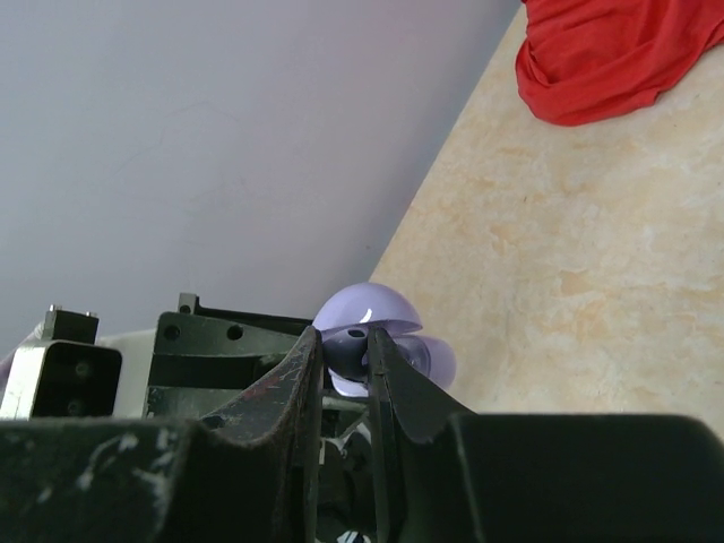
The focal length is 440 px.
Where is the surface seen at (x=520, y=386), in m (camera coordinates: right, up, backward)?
(0.162, -0.113, -0.449)

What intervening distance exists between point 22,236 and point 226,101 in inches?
12.15

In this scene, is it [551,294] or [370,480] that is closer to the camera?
[551,294]

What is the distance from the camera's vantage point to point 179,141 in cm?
58.9

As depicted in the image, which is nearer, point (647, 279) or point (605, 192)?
point (647, 279)

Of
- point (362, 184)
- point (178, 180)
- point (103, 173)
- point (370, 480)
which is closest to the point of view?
point (370, 480)

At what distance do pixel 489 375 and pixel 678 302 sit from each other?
19.2cm

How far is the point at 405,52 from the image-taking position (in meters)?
0.693

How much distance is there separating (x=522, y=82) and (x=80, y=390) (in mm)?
588

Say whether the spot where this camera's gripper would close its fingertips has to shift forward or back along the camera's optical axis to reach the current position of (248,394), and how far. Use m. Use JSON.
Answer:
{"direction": "back", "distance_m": 0.060}

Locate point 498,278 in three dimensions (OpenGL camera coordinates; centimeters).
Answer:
(16.1, -0.4, -52.4)

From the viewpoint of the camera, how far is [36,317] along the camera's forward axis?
577mm

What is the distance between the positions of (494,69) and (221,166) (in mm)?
441

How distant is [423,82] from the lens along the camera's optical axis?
0.722 metres

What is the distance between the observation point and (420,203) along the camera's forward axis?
701mm

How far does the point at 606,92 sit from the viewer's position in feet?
1.557

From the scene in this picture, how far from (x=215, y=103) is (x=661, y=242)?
1.796 ft

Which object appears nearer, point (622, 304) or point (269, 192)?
point (622, 304)

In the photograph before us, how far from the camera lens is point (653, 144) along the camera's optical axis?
0.437 m

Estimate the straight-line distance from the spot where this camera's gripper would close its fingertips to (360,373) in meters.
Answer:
0.013

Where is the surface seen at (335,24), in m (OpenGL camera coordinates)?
(-0.038, 0.361, -0.634)

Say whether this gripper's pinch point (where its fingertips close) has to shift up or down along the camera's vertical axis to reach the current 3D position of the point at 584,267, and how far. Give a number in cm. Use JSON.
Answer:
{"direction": "up", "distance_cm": 2.8}

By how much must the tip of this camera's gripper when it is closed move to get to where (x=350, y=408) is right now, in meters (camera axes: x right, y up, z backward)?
(-0.001, -0.036, -0.036)

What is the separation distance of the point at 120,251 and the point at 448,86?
0.573 metres

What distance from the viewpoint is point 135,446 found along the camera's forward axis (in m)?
0.032

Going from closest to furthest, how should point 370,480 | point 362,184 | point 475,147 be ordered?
point 370,480 < point 475,147 < point 362,184

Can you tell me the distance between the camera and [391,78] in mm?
697
